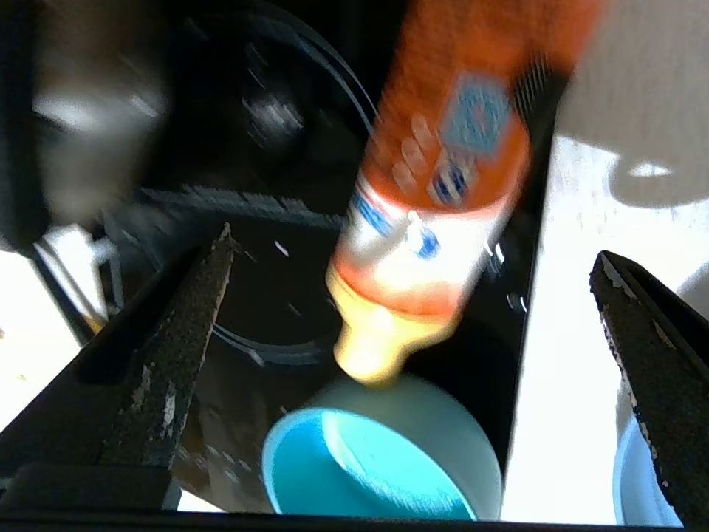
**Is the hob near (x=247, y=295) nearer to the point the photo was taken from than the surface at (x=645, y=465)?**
No

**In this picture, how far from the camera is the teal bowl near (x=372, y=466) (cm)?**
Around 27.4 cm

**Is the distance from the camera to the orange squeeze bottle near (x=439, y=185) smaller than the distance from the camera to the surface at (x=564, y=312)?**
Yes

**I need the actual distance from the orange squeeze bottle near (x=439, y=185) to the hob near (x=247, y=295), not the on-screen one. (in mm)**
Around 167 mm

